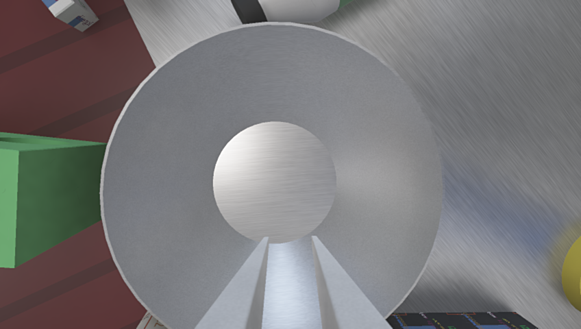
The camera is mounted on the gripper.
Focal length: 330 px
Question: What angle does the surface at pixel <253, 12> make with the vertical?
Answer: roughly 67°

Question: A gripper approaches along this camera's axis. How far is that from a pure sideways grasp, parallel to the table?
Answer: roughly 82°

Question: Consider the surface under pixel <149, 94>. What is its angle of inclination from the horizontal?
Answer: roughly 61°

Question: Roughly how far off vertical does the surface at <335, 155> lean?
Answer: roughly 45°

